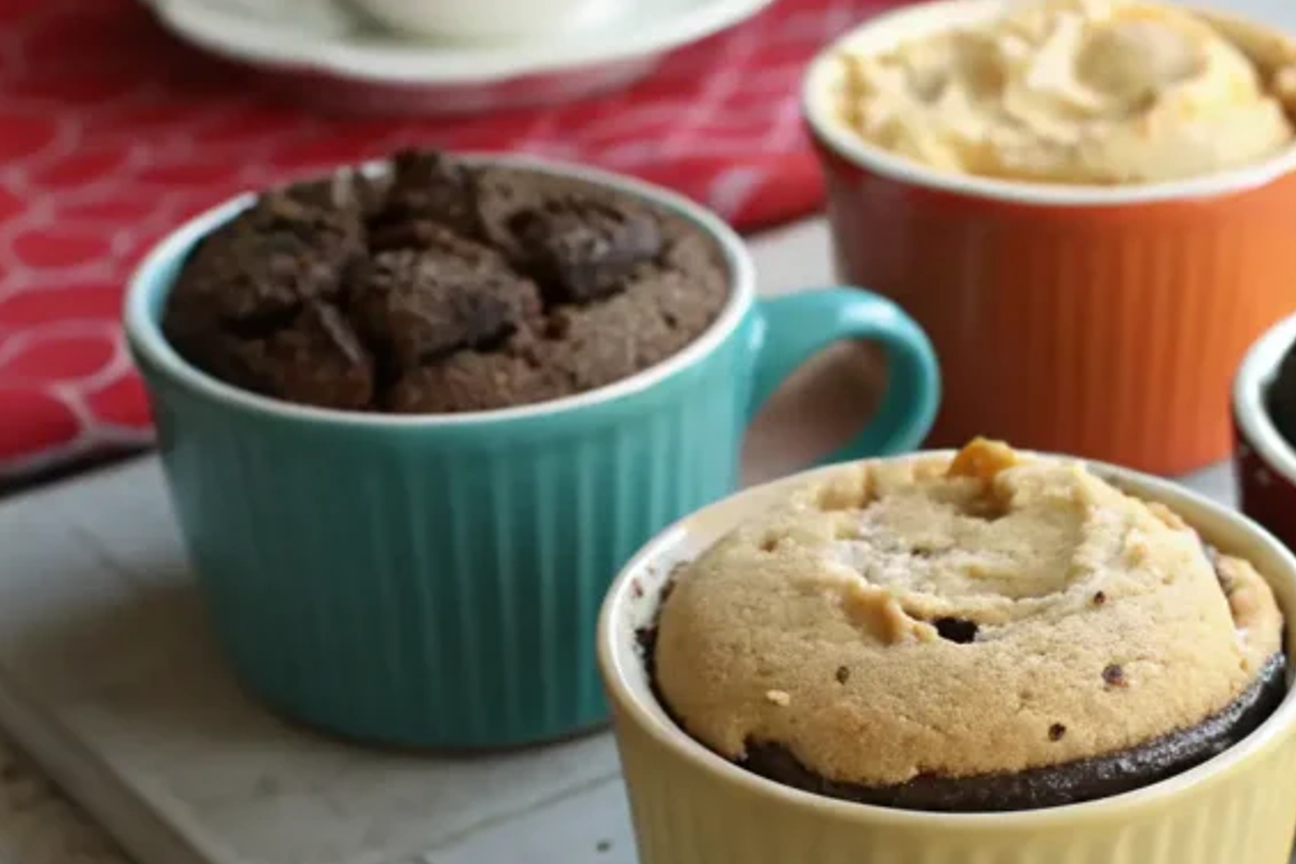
Of point (317, 56) and the teal mug at (471, 509), nearest the camera position is the teal mug at (471, 509).
The teal mug at (471, 509) lies at a distance from the orange mug at (1113, 257) of about 4.4 inches.
From the camera's viewpoint, the farther of the orange mug at (1113, 257) and point (12, 127) is point (12, 127).
The camera is separated from point (496, 599) by 21.6 inches.
Point (776, 741) has a depth from the camera of 18.3 inches.
Between point (776, 741) and point (317, 56), the distance is 11.9 inches.
A straight line from point (12, 127) to point (496, 599) would be 9.3 inches long.
